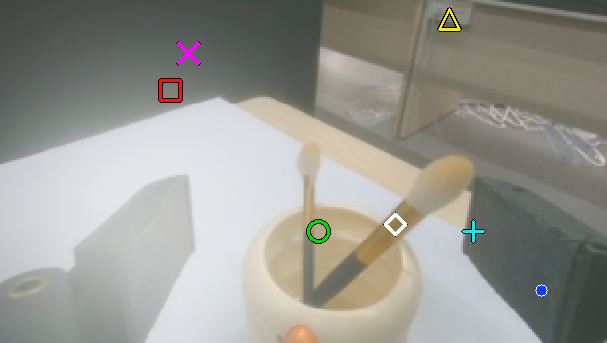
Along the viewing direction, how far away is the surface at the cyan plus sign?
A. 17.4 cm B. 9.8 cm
B. 9.8 cm
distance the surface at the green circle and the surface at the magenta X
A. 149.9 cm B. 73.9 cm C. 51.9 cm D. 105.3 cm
B. 73.9 cm
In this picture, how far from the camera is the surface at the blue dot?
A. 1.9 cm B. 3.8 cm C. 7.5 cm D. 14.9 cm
C. 7.5 cm
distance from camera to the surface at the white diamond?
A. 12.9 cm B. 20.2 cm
B. 20.2 cm
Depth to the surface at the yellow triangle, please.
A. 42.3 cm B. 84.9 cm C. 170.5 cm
C. 170.5 cm
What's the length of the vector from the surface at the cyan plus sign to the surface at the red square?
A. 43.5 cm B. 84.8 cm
B. 84.8 cm
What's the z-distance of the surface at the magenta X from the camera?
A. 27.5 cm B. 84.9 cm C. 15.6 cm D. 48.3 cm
B. 84.9 cm
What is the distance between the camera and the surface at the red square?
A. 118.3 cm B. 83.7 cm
B. 83.7 cm
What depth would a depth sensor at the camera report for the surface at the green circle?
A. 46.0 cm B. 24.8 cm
B. 24.8 cm
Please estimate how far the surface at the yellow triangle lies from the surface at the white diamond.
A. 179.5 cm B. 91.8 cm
A. 179.5 cm
